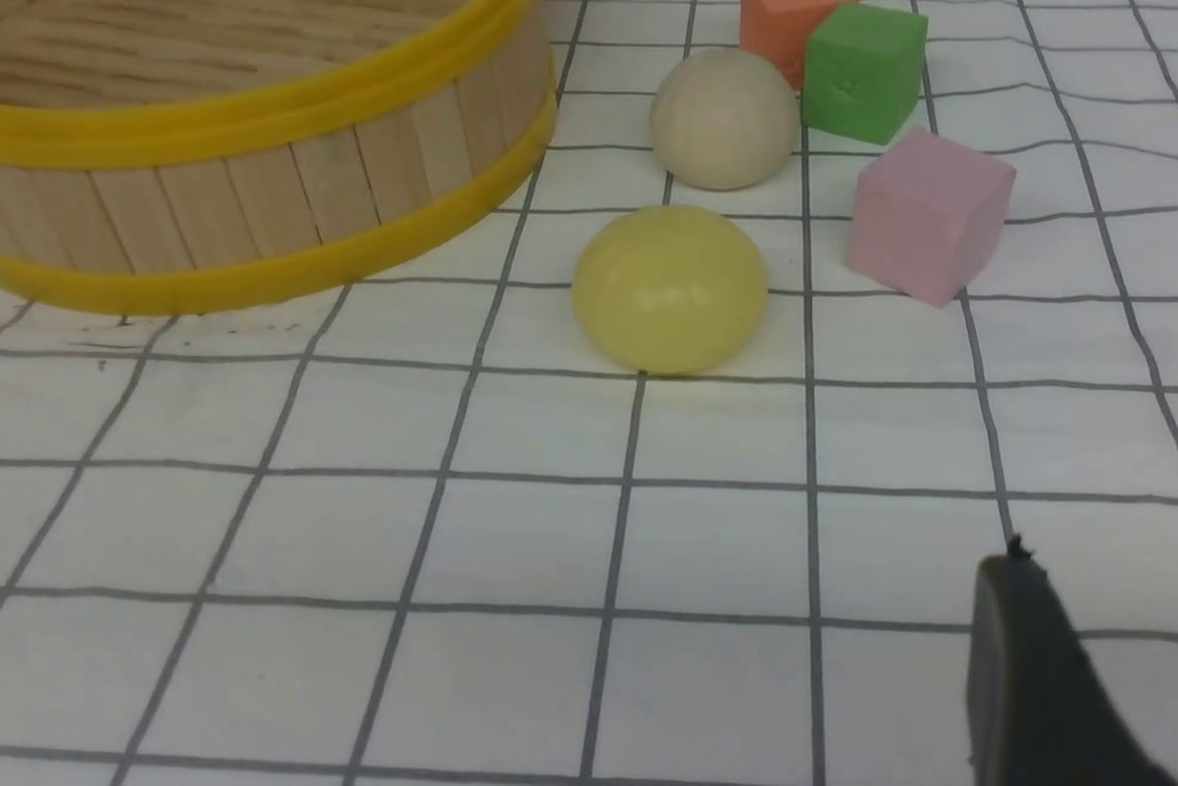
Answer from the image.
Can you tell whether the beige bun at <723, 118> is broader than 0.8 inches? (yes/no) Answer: yes
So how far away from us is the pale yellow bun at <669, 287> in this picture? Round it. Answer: 11 inches
